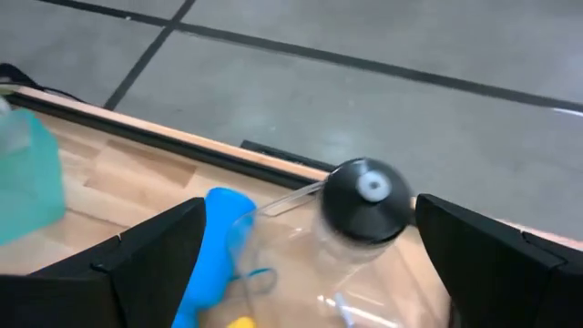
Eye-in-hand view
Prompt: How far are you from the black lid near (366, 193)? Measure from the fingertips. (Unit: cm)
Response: approximately 15.0 cm

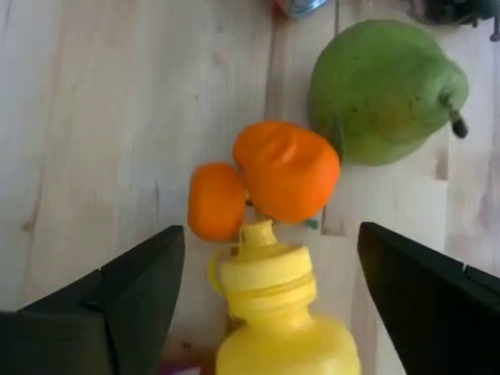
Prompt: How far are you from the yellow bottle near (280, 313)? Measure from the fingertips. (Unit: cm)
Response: approximately 6.3 cm

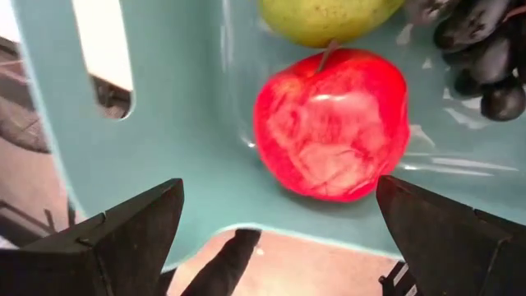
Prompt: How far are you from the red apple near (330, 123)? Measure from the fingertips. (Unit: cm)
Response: approximately 3.7 cm

